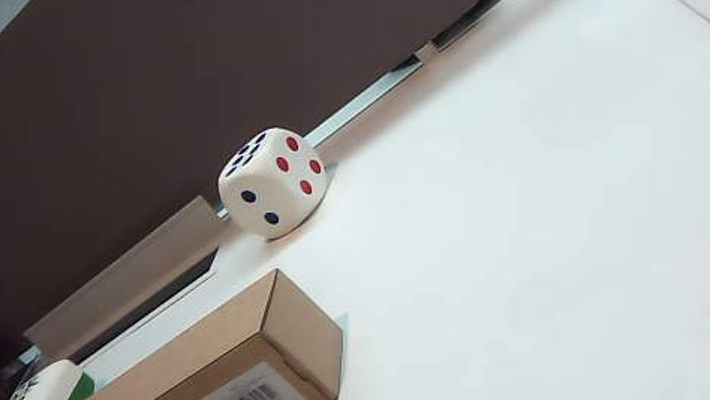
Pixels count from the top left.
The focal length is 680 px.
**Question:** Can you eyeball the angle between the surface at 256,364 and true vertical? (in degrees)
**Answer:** 3°

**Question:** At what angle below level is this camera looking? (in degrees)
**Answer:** 21°

